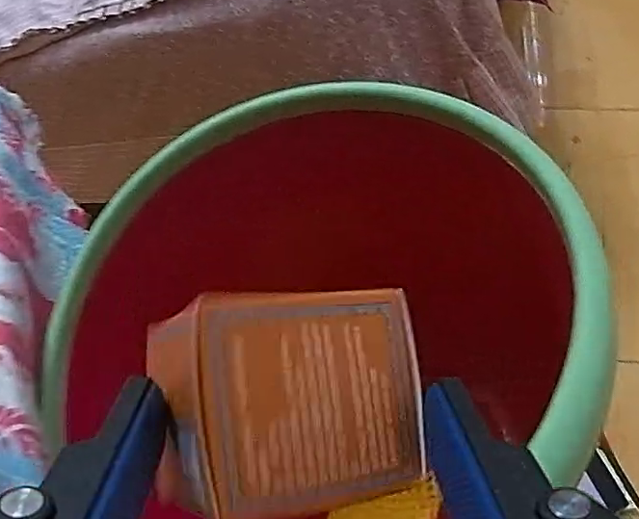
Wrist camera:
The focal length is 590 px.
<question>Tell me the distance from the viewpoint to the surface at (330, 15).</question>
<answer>23.3 inches</answer>
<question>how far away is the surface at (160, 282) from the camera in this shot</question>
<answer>12.2 inches</answer>
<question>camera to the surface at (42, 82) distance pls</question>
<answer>29.6 inches</answer>
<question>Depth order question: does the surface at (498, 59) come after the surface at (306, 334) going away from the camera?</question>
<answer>Yes</answer>
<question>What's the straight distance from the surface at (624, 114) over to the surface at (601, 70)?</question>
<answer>5.5 inches</answer>
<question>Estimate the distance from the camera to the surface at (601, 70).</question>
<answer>40.0 inches</answer>
